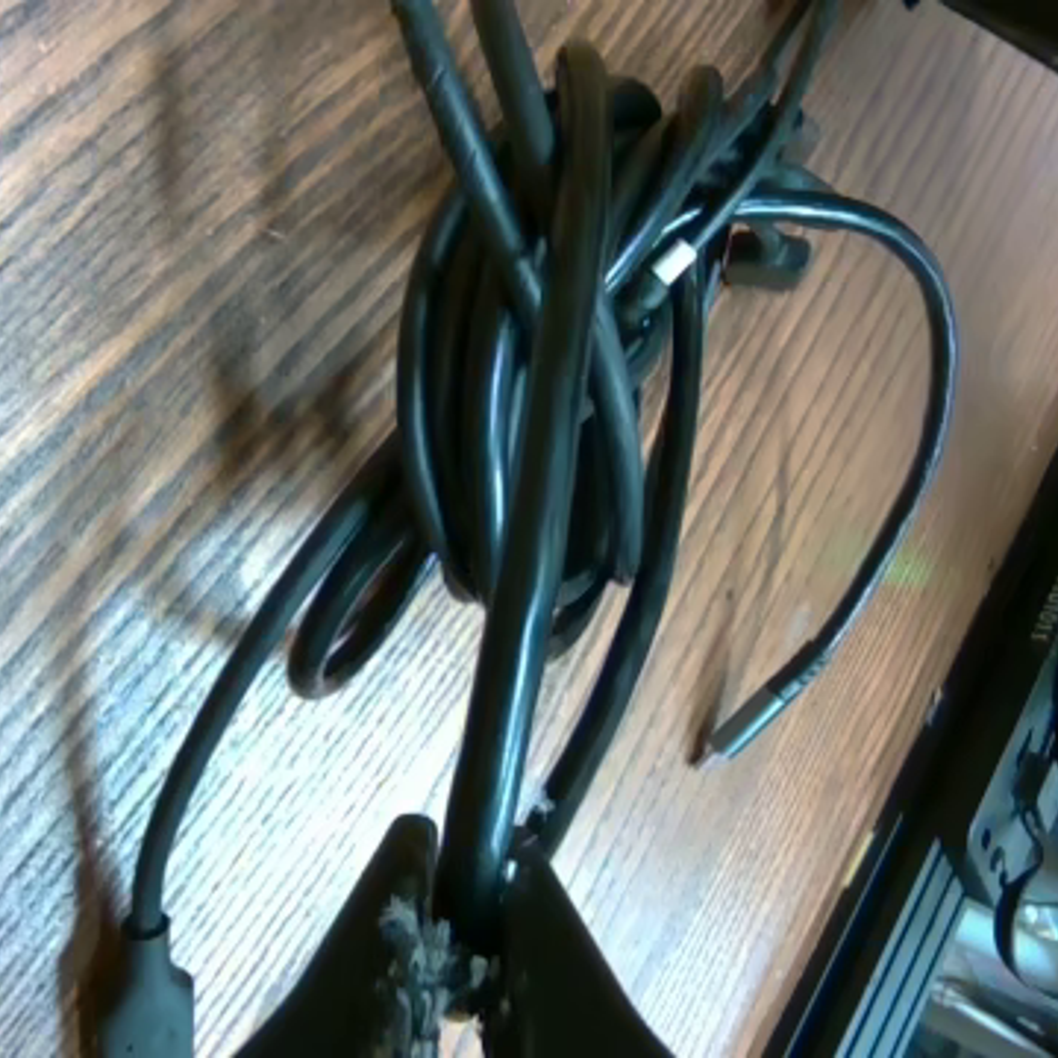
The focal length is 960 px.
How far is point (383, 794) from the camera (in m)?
0.174
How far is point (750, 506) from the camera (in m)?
0.236
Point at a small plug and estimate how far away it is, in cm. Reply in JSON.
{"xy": [136, 1012], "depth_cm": 14.3}
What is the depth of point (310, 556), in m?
0.145
